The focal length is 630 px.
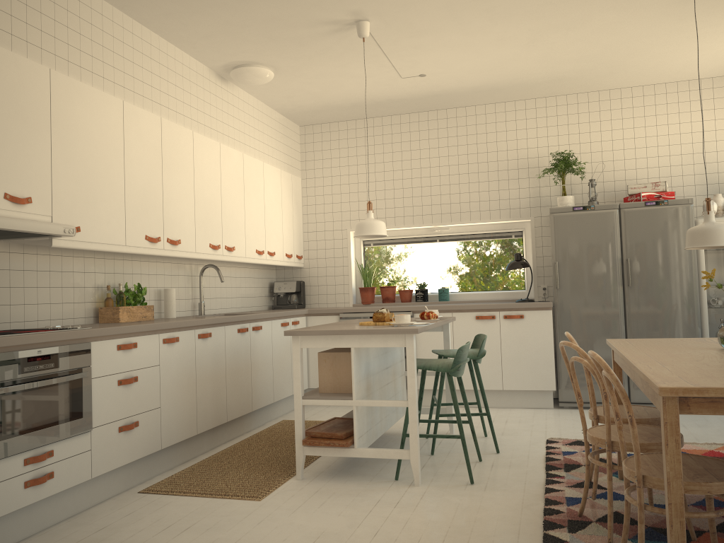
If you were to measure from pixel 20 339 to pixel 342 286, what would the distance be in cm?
404

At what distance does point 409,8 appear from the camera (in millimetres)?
4068

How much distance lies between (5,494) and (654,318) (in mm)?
4756

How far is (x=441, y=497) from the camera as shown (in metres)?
3.23

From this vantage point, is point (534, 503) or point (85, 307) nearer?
point (534, 503)

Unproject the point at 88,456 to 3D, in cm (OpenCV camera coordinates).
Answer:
(-139, 96, 318)

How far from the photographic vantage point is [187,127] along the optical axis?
15.2 ft

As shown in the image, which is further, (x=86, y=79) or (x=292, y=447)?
(x=292, y=447)

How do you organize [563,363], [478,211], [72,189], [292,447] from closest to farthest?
1. [72,189]
2. [292,447]
3. [563,363]
4. [478,211]

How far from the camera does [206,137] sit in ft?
16.0

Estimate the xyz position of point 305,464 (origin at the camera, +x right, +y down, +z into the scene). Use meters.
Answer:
(-0.35, 1.24, 3.93)

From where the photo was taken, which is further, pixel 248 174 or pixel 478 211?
pixel 478 211

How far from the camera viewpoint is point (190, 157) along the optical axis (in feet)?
15.3

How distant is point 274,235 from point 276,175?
0.60m

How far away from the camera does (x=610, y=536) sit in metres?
2.53

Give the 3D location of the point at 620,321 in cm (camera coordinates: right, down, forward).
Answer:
(219, 46, 532)

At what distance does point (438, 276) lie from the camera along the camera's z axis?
648 cm

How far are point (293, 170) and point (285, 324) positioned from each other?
1821mm

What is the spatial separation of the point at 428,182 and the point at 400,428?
8.49ft

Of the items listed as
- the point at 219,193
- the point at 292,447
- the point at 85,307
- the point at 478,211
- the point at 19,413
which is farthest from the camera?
the point at 478,211

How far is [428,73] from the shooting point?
17.4 feet

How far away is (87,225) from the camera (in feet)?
11.7

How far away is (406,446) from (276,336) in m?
1.64
